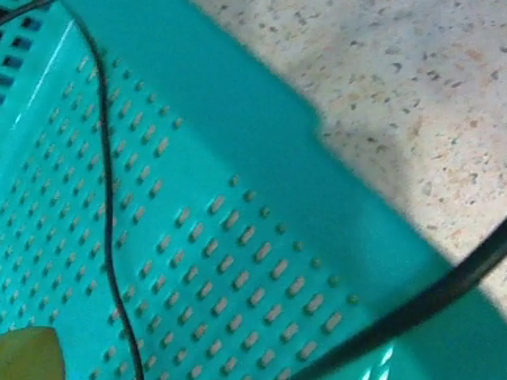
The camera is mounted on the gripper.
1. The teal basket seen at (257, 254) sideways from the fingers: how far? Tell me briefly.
From here, 3 mm to the left.
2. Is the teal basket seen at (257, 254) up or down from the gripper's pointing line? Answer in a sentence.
Go down.
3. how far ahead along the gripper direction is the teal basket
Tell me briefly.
90 mm along the approach axis.
